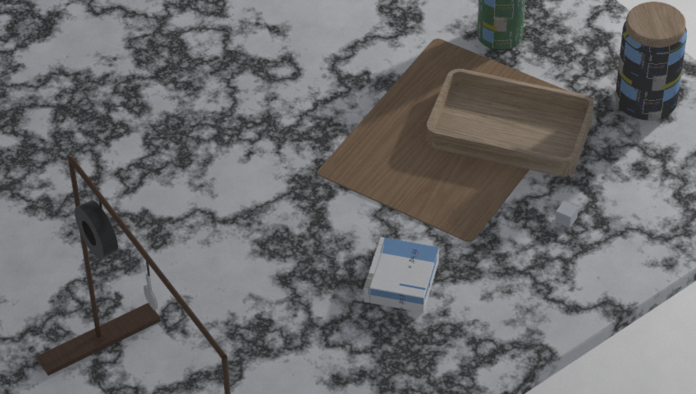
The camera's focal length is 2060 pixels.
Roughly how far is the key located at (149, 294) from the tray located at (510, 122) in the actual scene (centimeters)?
74 centimeters.
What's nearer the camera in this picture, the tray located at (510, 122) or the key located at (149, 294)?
The key.
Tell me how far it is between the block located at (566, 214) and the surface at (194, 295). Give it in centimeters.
50 centimeters.
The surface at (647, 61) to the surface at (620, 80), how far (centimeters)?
7 centimeters.
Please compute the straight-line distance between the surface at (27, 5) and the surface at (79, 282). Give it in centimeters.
56 centimeters.
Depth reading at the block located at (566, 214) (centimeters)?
271 centimeters.
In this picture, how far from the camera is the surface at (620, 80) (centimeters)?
283 centimeters.
